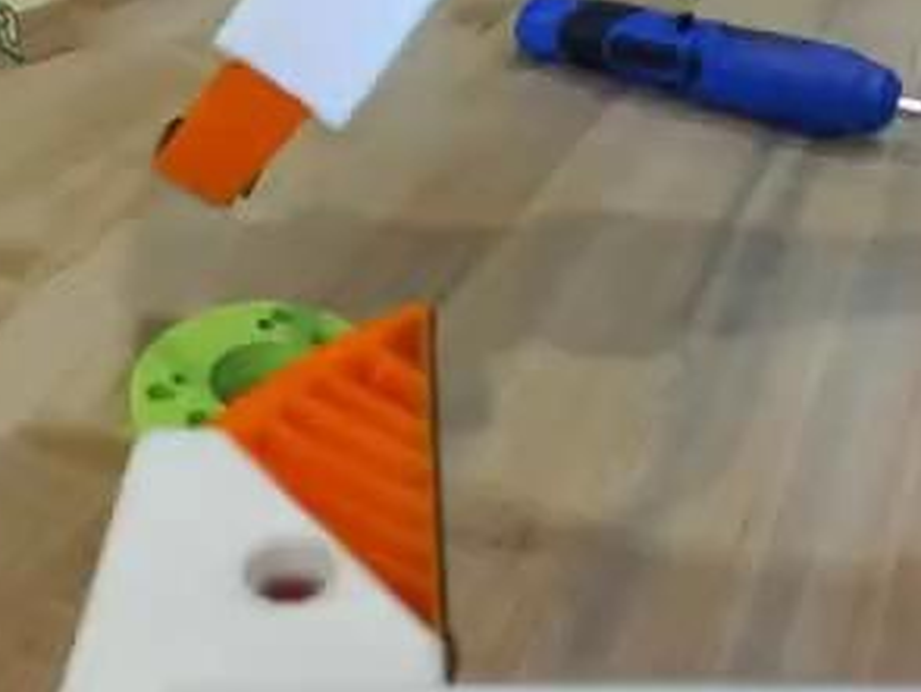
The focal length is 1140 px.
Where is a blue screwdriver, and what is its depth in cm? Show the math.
Position in the image: (809, 89)
Edge pixels: (720, 110), (737, 28)
Size in the image = √((737 − 720)² + (110 − 28)²) = 84 px
Real size ≈ 4.3 cm
Depth = focal length × real size ÷ size in the image = 1140 × 4.3 ÷ 84 = 58.4 cm
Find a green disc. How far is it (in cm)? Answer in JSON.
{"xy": [211, 358], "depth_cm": 38.7}
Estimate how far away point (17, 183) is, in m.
0.491
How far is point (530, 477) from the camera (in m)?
0.386
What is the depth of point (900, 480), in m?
0.406
